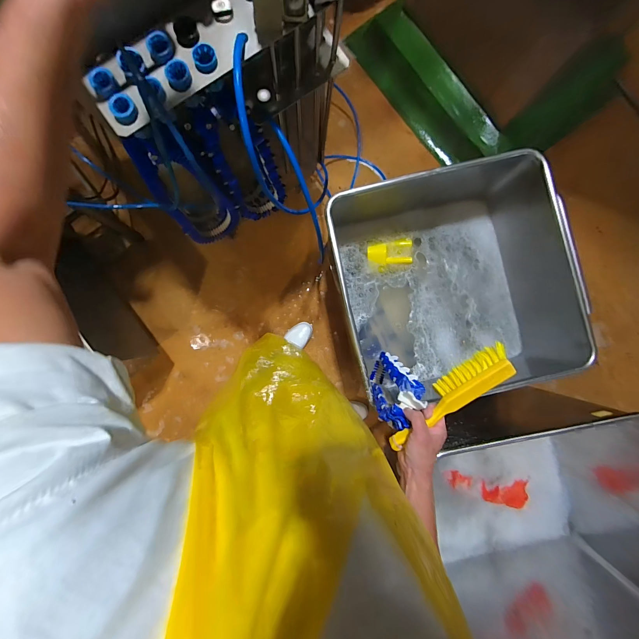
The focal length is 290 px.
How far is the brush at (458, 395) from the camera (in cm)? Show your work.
Edges: (388, 439), (509, 360)
Real size across the line of sight ≈ 27.7 cm
Size in pixels = sqrt((509 - 388)^2 + (439 - 360)^2) = 145 px
Distance = focal length * real size / size in pixels = 290 * 27.7 / 145 = 55.4 cm
